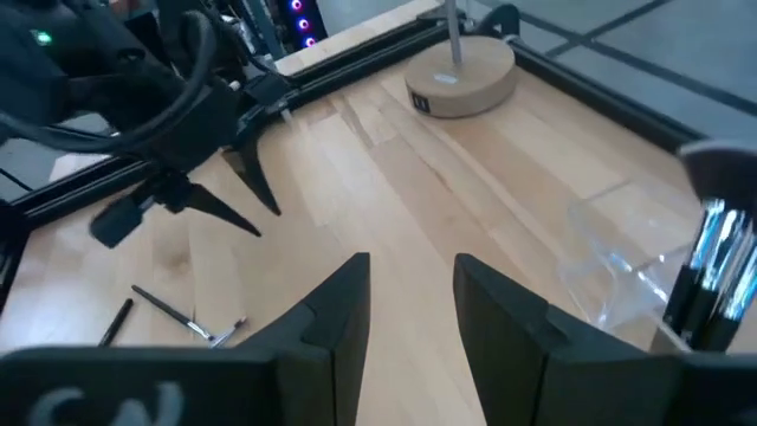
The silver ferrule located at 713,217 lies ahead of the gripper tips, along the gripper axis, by 102 mm.
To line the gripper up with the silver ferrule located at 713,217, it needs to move 177 mm right.
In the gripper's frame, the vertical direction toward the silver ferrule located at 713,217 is down.
